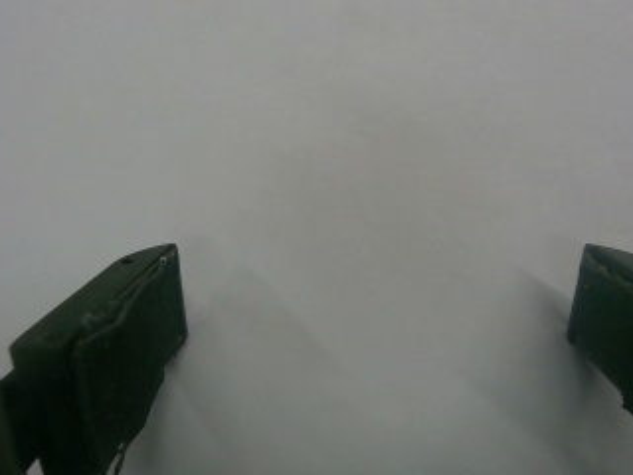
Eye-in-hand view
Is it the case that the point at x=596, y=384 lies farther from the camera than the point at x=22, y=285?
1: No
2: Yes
1: No
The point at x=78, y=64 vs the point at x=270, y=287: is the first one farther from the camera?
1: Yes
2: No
1: Yes
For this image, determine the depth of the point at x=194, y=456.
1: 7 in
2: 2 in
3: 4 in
3: 4 in
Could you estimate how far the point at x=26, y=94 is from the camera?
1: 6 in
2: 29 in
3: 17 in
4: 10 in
1: 6 in
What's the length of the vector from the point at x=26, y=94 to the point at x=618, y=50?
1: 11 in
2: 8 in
2: 8 in
